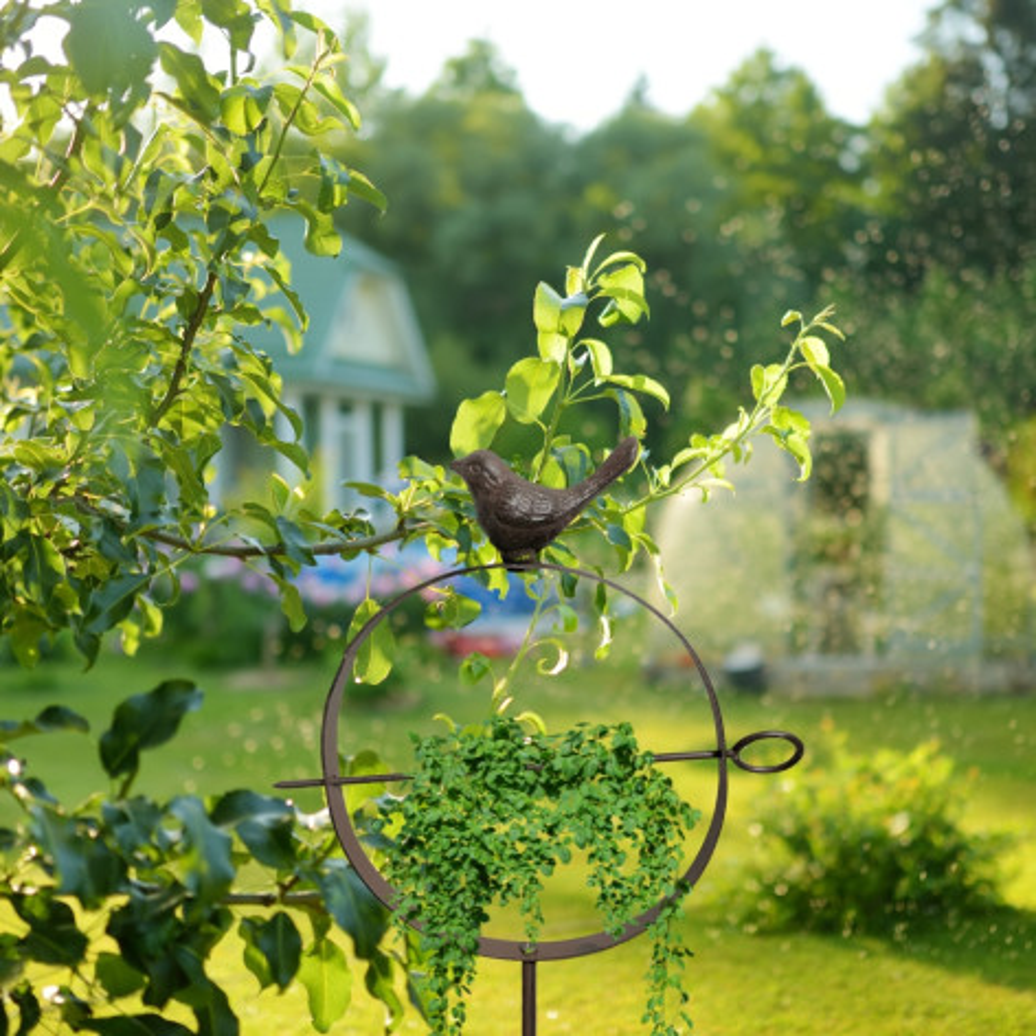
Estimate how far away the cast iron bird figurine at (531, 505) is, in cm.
145.2
